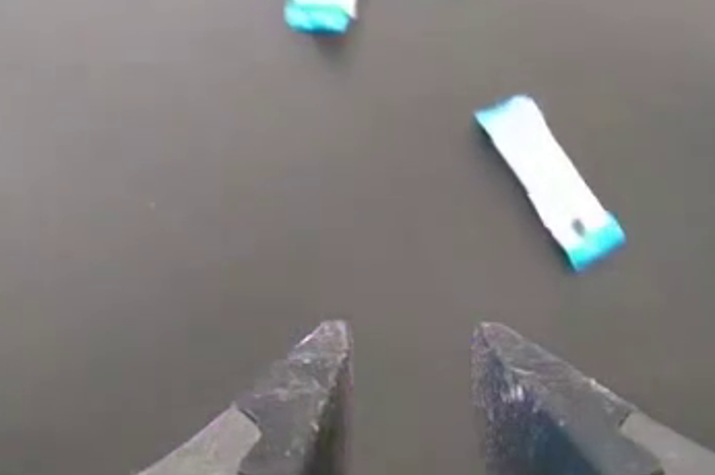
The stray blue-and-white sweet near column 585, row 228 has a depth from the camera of 14.6 in.
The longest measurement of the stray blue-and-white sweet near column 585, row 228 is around 4.0 in.
